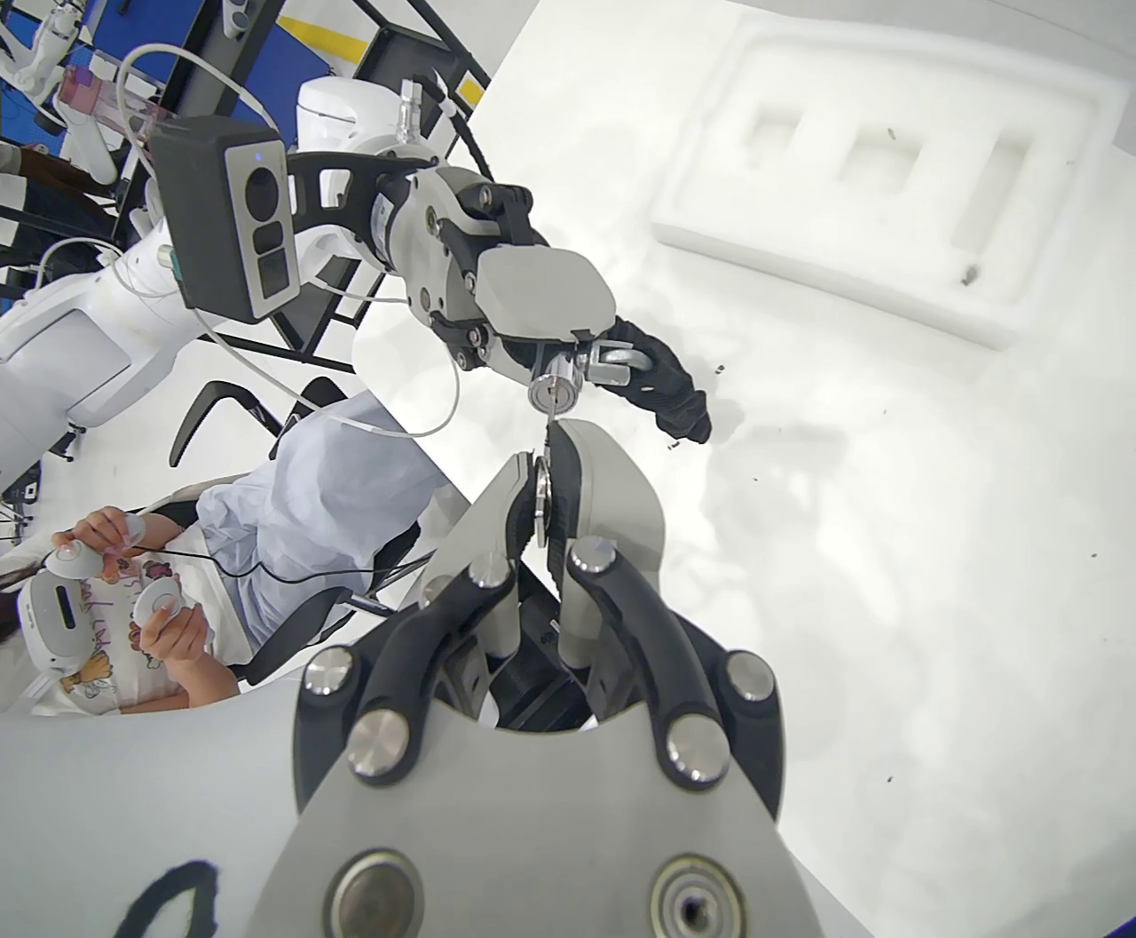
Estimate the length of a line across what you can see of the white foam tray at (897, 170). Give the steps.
Physical size ≈ 21.2 cm
Edges: (845, 296), (928, 34)
Size in pixels = √((928 − 845)² + (296 − 34)²) = 275 px
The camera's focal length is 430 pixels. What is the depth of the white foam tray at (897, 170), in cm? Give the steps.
Depth = focal length × physical size ÷ size in pixels = 430 × 21.2 ÷ 275 = 33.1 cm
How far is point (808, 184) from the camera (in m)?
0.343
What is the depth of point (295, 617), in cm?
66.1
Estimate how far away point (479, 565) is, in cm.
8.6
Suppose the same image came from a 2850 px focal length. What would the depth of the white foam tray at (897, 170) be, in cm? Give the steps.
Depth = focal length × physical size ÷ size in pixels = 2850 × 21.2 ÷ 275 = 219.7 cm
